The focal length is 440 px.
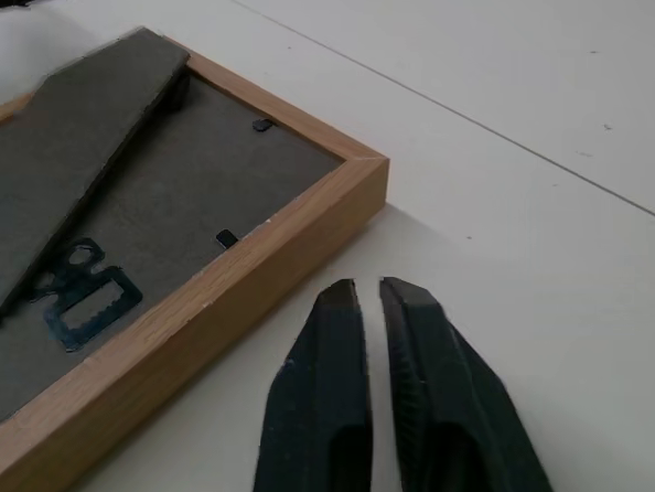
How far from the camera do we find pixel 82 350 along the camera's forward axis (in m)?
0.098

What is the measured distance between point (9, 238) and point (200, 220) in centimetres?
5.1

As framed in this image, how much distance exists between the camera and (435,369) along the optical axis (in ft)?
0.216

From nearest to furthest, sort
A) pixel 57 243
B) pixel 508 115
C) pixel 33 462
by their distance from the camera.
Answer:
pixel 33 462 → pixel 57 243 → pixel 508 115

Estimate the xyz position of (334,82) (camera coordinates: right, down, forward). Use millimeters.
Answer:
(3, -73, 195)

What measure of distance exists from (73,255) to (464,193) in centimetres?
12.2

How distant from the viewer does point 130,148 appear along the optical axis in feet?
0.478

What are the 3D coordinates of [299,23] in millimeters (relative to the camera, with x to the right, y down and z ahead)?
(-15, -117, 229)

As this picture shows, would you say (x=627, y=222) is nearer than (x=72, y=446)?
No

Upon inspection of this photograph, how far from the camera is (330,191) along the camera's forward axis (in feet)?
0.403

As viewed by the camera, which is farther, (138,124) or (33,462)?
(138,124)

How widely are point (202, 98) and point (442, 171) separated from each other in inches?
3.63

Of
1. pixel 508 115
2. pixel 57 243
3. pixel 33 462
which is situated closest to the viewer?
pixel 33 462

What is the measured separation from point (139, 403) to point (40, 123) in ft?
0.353

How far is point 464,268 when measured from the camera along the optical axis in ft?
0.424

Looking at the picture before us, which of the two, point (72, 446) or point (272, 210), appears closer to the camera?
point (72, 446)

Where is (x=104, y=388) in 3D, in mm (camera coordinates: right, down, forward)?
(-46, 29, 88)

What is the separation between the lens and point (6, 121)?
6.01 inches

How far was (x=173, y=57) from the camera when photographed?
167 mm

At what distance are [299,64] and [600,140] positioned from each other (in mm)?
132

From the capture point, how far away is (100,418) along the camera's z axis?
0.091 metres

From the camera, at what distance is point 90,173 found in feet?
0.430

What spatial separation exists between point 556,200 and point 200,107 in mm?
129
